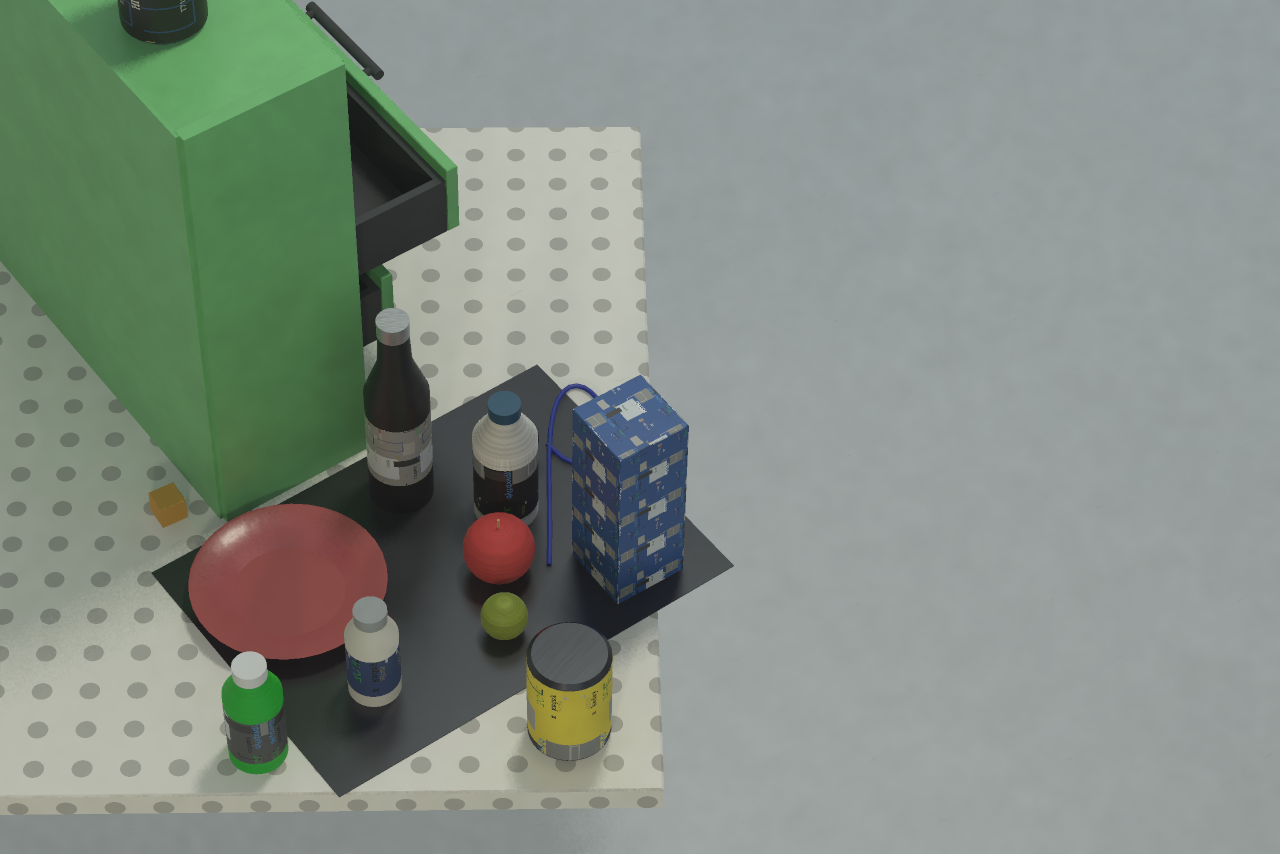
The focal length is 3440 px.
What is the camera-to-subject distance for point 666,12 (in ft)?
15.92

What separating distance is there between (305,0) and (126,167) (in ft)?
6.40

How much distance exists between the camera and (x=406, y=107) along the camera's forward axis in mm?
4716

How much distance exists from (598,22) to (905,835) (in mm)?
1416

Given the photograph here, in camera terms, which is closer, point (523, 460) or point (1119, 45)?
point (523, 460)

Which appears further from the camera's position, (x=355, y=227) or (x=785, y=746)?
(x=785, y=746)

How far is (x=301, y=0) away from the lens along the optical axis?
4855 millimetres

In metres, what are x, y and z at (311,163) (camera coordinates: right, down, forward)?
(-0.279, -0.224, 2.921)

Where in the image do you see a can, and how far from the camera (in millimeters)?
(569,691), 2922 millimeters

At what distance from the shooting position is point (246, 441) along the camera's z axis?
3.11m

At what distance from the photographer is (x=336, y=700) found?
9.974 ft

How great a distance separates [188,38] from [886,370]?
5.570ft

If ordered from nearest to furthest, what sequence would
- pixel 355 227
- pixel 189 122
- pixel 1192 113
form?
pixel 189 122 → pixel 355 227 → pixel 1192 113

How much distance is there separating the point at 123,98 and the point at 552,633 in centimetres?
58.1

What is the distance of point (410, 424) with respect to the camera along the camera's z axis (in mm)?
3091

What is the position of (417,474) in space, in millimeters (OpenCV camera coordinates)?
(-203, 43, 3147)

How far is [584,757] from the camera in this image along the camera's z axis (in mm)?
2999

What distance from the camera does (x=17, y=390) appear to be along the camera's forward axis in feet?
10.74
